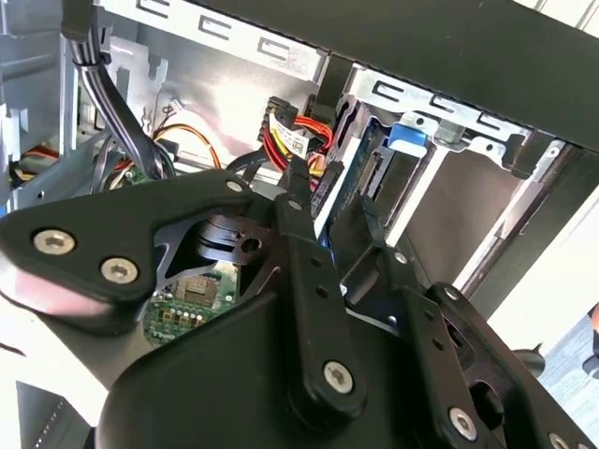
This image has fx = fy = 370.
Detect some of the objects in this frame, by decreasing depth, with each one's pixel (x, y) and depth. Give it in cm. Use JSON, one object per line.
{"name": "green circuit board", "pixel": [187, 304], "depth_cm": 40.3}
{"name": "orange wire", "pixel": [314, 125], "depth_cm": 21.1}
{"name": "black cable bundle", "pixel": [119, 119], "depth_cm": 18.9}
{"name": "blue plastic latch", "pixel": [401, 138], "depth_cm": 16.2}

